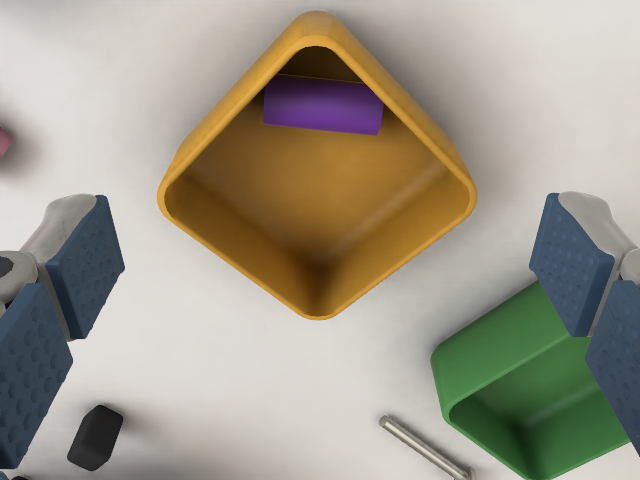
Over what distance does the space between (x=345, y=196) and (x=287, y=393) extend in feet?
0.378

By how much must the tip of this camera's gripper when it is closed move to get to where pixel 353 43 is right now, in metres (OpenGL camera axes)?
(0.008, 0.054, -0.018)

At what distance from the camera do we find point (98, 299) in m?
0.129

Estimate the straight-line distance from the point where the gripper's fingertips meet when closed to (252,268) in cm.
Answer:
5.3

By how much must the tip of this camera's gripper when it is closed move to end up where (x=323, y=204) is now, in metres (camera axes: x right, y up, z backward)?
(0.000, 0.010, -0.063)

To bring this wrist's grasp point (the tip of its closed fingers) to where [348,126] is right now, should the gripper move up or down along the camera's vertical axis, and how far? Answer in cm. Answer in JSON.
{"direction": "up", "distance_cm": 3.3}

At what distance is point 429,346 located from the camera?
25.0 centimetres

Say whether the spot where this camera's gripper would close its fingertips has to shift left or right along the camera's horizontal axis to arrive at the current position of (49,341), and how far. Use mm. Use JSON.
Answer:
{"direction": "left", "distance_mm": 54}

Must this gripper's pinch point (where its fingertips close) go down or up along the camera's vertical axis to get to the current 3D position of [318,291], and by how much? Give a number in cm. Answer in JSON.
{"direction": "down", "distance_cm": 2.2}

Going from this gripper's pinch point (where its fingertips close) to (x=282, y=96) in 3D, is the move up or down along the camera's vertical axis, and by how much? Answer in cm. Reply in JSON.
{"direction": "up", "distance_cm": 4.0}

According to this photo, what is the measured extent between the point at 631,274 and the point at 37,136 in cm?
18.6

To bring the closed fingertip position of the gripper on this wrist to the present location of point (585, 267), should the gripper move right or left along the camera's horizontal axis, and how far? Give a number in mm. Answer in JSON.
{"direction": "right", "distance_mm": 54}

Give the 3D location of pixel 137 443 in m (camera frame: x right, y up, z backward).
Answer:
(-0.096, -0.107, -0.289)

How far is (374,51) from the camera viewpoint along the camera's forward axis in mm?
176

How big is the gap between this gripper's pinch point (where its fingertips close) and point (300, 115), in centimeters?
4.5

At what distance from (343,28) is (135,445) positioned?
0.781 feet

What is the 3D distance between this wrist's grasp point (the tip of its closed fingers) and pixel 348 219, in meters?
0.068

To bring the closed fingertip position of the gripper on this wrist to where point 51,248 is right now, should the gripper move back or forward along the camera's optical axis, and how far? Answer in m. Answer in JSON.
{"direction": "back", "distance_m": 0.027}

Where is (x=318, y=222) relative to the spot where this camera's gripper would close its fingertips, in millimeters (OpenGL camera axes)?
(-2, 4, -67)

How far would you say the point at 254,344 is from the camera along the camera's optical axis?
249 millimetres
